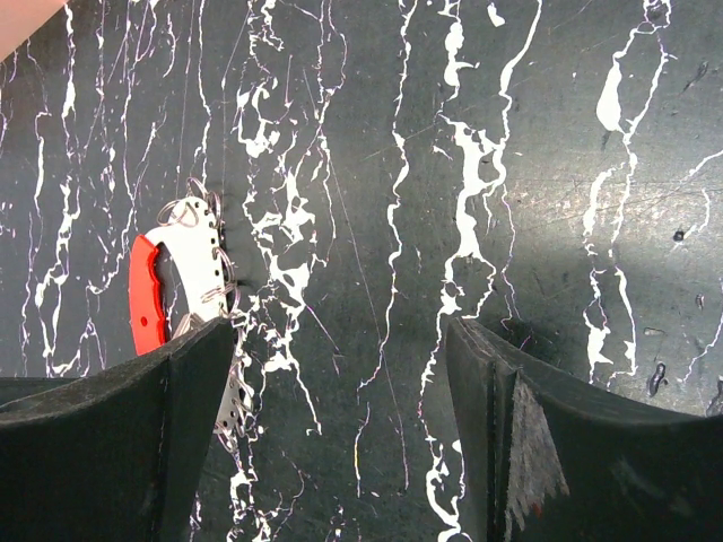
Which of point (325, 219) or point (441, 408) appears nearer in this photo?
point (441, 408)

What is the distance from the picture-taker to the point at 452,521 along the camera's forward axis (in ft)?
0.712

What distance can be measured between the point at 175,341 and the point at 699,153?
0.194 metres

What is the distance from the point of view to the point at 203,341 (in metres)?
0.119

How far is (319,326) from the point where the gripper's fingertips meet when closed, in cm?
9.9

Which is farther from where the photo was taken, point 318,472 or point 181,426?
point 318,472

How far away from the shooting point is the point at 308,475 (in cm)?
25.4

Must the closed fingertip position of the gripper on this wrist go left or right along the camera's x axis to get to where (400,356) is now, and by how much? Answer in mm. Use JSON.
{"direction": "right", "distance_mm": 27}

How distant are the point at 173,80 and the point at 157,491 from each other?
0.897 ft

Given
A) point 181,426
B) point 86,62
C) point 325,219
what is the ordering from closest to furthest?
point 181,426, point 325,219, point 86,62

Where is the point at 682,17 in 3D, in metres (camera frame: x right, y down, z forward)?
(0.122, -0.098, 0.167)

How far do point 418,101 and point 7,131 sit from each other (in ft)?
1.224

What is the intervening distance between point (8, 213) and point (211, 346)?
1.243 feet

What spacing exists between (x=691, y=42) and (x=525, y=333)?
0.129 metres

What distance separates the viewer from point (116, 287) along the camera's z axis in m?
0.322

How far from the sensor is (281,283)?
25.6 cm

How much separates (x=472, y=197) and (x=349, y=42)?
4.15 inches

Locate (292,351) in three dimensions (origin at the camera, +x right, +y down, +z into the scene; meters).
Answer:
(-0.040, 0.044, 0.255)

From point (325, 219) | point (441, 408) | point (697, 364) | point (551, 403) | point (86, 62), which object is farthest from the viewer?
point (86, 62)

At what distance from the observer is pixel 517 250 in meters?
0.198

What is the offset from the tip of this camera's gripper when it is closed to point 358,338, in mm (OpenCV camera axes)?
(6, 17, 86)

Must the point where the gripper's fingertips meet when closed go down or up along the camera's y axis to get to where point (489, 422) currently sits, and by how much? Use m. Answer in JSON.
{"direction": "down", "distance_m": 0.018}

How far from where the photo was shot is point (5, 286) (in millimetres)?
393

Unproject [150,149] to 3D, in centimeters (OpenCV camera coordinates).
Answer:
(-14.4, -8.5, 30.0)

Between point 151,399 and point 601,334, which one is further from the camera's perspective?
point 601,334

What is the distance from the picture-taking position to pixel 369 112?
22.6cm

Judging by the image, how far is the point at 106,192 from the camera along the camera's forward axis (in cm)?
32.3
